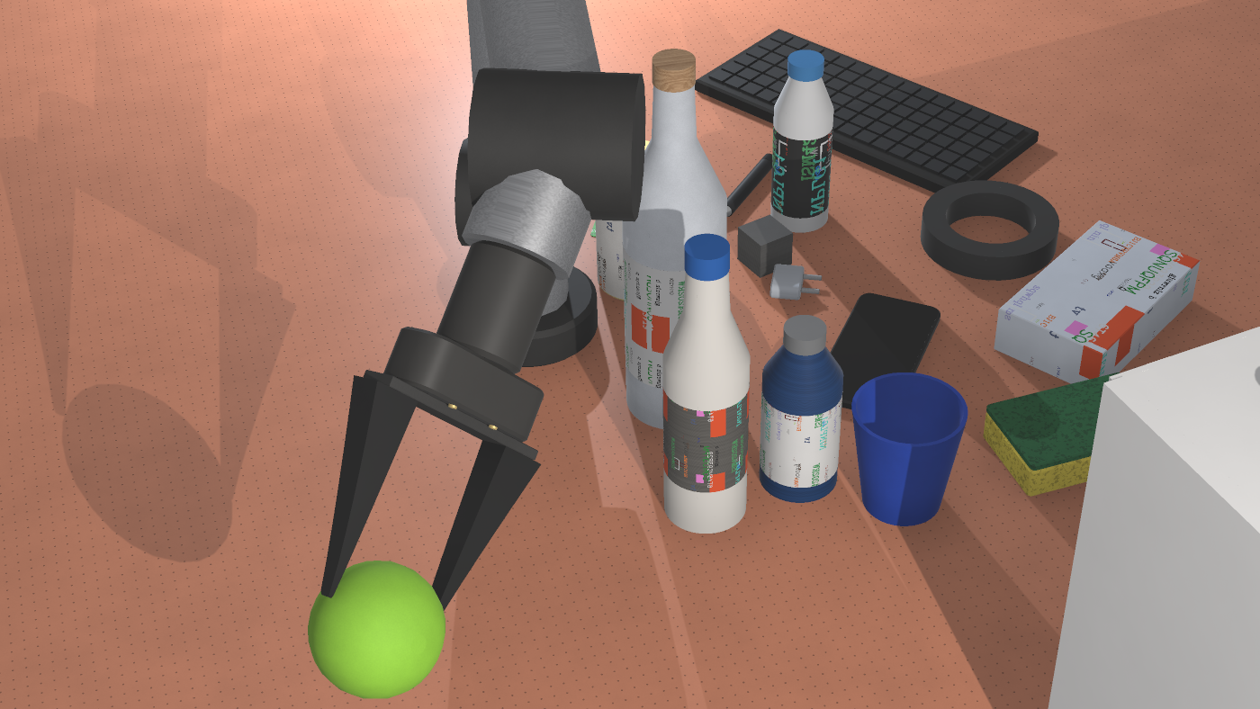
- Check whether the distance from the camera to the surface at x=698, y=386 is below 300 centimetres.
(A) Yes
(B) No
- A
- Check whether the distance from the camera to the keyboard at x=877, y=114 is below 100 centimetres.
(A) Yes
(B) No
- B
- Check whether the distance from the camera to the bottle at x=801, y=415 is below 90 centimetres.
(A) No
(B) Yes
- A
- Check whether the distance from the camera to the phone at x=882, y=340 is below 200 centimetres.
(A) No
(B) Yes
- B
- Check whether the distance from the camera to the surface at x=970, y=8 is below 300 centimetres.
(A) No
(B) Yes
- B
